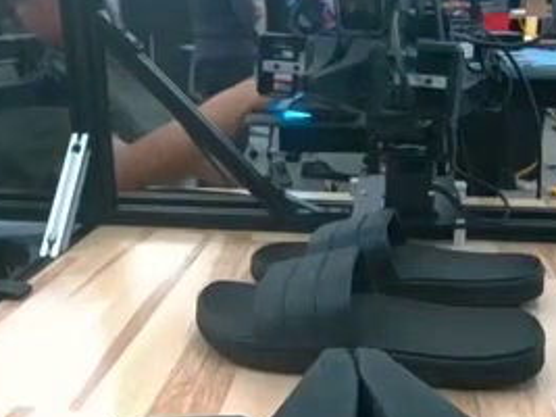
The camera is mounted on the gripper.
Measured point to point, the surface at <82, 188> and the surface at <240, 376> are 16 inches apart.
A string stretched from the surface at <132, 65> to the surface at <388, 228> would measure 13 inches.
Ranking the surface at <388, 228> and the surface at <82, 188> by depth, the farther comes out as the surface at <82, 188>.
Comparing the surface at <15, 232> with the surface at <240, 376>, the object at greater depth is the surface at <15, 232>.
The image puts the surface at <21, 88> at a depth of 30 inches.
The real-world distance between the surface at <113, 249> and the surface at <15, 232> is approximately 7 inches.
The distance between the lens and the surface at <113, 249> is 29 inches.
The range from the camera to the surface at <132, 65> is 29 inches.
